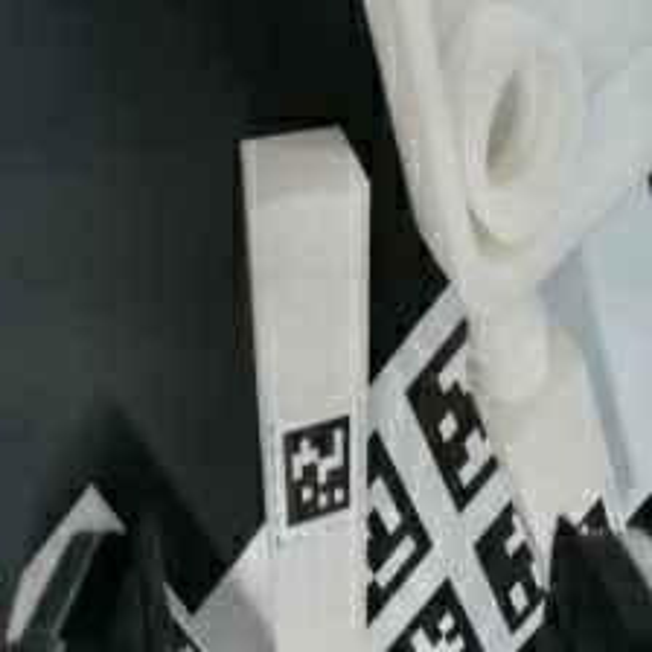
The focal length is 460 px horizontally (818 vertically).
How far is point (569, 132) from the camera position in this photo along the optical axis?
0.124 m

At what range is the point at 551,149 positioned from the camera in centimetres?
12.9

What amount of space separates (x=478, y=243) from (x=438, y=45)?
0.119 ft

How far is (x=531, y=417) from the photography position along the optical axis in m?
0.153

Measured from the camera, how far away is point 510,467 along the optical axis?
15.8 cm

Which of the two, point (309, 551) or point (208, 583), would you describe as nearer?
point (309, 551)

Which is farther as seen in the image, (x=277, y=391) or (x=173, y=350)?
(x=173, y=350)

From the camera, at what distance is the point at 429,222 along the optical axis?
13.5cm

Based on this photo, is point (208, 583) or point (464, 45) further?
point (208, 583)

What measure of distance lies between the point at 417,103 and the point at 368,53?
0.031 metres

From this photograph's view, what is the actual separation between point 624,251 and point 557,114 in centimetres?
7.8

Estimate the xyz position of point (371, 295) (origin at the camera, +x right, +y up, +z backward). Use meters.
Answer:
(0.014, 0.005, -0.160)

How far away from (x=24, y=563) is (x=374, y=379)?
12.6 centimetres

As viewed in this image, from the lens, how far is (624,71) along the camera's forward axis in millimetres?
154

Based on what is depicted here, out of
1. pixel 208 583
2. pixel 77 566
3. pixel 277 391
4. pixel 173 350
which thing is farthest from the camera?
pixel 208 583

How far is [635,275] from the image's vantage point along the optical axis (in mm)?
186

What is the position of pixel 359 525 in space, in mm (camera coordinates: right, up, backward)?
(9, -36, -145)

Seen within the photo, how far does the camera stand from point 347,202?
0.380ft

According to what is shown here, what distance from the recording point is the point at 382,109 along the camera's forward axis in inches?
5.65

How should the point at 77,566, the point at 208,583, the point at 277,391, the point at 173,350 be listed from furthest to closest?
the point at 208,583 > the point at 173,350 > the point at 277,391 > the point at 77,566

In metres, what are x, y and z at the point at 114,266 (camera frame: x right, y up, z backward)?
(-0.064, 0.009, -0.137)

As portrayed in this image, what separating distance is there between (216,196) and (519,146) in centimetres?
9.2

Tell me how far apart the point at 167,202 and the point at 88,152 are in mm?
21
